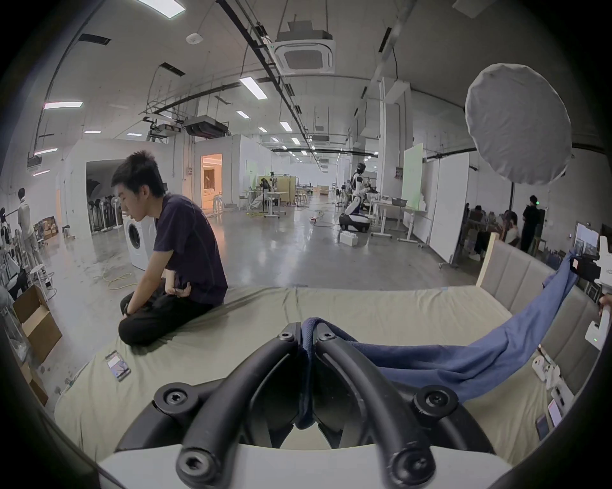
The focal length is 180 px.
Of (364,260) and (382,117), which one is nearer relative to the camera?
(364,260)

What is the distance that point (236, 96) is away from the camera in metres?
4.801

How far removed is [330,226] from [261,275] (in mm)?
2703

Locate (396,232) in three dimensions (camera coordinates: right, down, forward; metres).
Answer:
(2.194, -0.310, 4.070)

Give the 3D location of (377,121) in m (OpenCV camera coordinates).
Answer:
(2.638, -4.596, 5.362)

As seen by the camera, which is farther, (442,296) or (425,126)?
(425,126)

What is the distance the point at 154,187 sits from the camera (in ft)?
1.707

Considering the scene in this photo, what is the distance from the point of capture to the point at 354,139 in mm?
6269

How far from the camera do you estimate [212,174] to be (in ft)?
20.519

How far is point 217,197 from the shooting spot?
18.208ft

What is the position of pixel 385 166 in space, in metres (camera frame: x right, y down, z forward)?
(2.444, -2.436, 4.947)

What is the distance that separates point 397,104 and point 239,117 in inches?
231.56

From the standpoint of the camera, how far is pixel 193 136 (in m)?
5.491

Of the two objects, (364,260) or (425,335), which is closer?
(425,335)

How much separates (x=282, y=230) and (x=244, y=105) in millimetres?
5559

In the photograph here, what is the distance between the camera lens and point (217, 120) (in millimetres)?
5289

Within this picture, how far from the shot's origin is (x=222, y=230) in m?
3.894

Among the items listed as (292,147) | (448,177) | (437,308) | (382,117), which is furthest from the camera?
(292,147)

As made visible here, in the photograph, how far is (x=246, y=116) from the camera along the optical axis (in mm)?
5963

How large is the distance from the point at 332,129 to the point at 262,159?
3291 mm

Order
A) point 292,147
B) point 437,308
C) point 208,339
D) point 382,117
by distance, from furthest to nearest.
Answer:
point 292,147 > point 382,117 > point 437,308 > point 208,339

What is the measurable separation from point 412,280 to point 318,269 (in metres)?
1.182

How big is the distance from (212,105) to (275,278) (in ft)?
22.770
